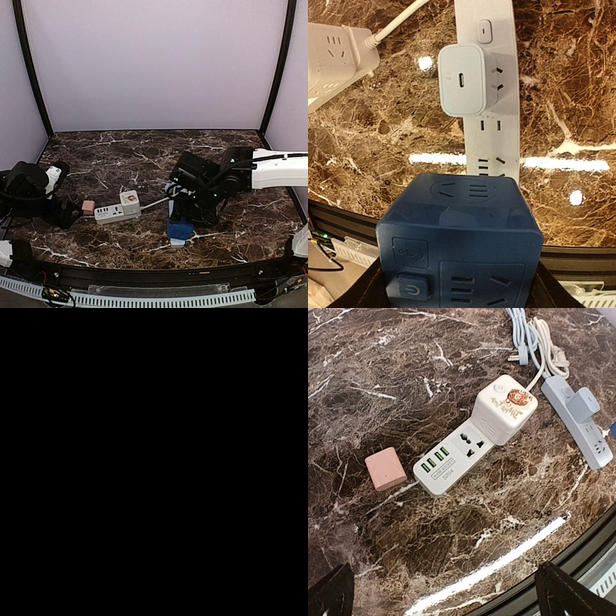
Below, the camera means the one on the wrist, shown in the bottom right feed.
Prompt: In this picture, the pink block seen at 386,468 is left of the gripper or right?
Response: Left.

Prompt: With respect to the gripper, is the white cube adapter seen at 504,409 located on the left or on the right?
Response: Right.

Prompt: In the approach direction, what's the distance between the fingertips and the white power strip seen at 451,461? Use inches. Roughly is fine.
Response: Roughly 7 inches.

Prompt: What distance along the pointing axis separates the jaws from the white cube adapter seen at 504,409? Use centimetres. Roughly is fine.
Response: Roughly 17 centimetres.

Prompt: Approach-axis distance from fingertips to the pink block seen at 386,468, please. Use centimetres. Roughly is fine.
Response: Roughly 18 centimetres.

